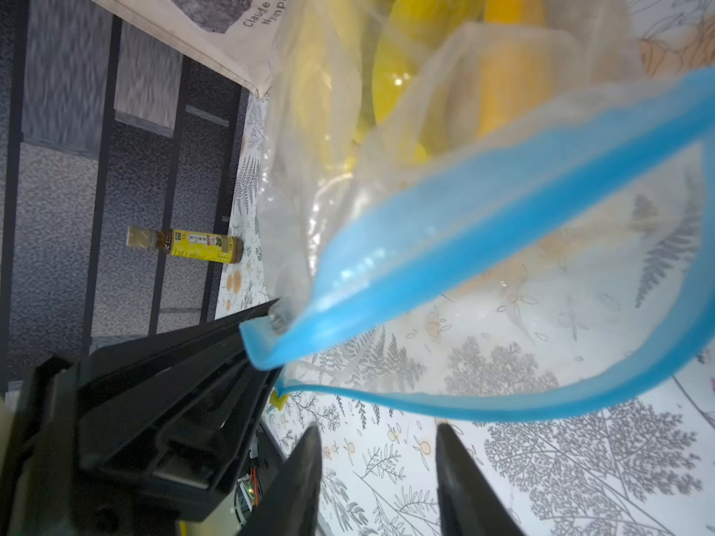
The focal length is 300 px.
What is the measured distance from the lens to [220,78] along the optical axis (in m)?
0.575

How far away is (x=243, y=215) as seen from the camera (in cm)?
53.5

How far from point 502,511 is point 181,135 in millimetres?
662

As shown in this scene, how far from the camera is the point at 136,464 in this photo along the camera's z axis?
0.098 meters

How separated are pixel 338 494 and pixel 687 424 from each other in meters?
0.267

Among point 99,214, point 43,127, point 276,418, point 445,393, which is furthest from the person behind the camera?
point 99,214

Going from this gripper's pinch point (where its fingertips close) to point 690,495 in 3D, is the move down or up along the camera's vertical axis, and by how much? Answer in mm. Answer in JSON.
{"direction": "down", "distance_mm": 36}

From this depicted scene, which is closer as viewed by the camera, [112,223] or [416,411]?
[416,411]

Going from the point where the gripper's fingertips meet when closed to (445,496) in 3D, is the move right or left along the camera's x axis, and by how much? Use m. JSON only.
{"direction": "right", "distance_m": 0.018}

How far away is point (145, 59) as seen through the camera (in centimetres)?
50.8

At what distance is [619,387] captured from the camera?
0.443 feet

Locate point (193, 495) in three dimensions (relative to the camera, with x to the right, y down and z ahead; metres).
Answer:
(-0.063, 0.083, 0.120)

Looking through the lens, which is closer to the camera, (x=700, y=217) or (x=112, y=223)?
(x=700, y=217)

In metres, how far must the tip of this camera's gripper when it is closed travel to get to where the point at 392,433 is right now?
0.164

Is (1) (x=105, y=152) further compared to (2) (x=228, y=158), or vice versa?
(2) (x=228, y=158)

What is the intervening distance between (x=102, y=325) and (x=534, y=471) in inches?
26.89

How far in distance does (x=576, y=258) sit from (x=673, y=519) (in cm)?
11.1

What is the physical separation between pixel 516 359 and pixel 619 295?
0.198ft

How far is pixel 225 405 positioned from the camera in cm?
13.3

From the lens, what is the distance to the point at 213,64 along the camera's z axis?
45.5 centimetres

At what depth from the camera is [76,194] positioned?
0.499m

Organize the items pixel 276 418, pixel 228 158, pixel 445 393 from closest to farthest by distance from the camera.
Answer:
pixel 445 393 < pixel 276 418 < pixel 228 158

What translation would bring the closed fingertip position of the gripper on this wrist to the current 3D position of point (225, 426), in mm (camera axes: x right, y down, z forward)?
(-63, 13, 38)

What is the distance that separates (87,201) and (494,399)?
25.11 inches

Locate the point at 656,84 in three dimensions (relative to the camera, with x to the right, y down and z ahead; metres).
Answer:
(0.139, -0.079, 0.132)

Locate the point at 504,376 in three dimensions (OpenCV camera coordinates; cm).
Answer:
(8.9, 6.1, 17.6)

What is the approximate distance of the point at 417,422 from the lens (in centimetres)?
22.3
